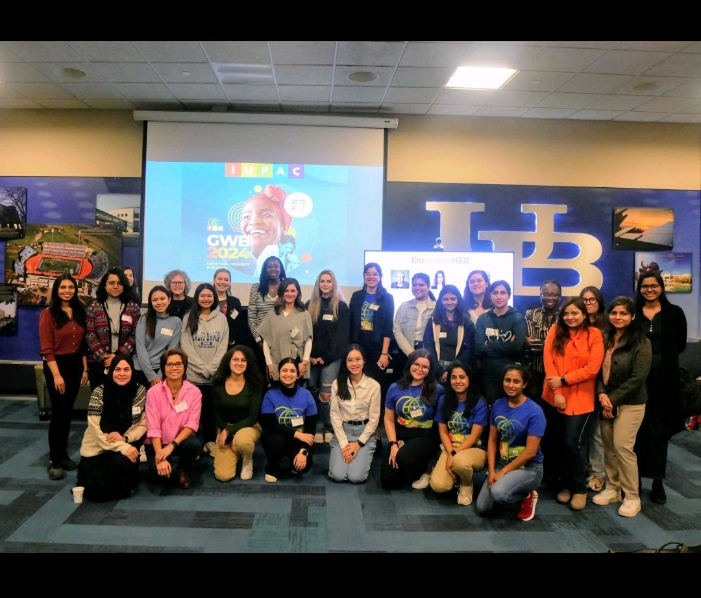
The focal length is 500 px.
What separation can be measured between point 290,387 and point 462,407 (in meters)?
1.14

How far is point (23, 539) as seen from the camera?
8.12ft

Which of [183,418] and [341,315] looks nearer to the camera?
[183,418]

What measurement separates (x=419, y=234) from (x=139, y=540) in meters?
3.92

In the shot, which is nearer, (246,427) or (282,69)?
(246,427)

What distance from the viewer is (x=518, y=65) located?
4078 mm

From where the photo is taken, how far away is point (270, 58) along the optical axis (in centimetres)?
407

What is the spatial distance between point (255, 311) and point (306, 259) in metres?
1.46

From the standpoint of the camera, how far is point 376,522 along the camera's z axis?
2.75 meters

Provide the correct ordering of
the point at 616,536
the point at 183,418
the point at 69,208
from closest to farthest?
the point at 616,536, the point at 183,418, the point at 69,208

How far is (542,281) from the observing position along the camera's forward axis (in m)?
5.49

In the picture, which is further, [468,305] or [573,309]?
[468,305]

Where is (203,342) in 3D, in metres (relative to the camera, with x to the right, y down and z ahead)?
(-1.05, 0.31, 3.57)

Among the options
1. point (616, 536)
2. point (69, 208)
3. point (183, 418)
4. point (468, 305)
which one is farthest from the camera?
point (69, 208)

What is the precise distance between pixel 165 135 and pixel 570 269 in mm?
4591

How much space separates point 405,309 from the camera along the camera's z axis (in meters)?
4.07

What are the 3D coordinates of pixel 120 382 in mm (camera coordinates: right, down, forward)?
(-1403, 509, 3039)

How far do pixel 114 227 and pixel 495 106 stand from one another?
13.7 ft

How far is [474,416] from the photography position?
10.3 ft

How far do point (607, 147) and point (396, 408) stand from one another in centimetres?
413

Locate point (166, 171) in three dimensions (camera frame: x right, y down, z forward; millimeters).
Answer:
(-1939, -1337, 5250)

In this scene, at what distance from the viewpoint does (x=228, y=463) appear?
3230mm

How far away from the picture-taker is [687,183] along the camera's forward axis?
5625 millimetres
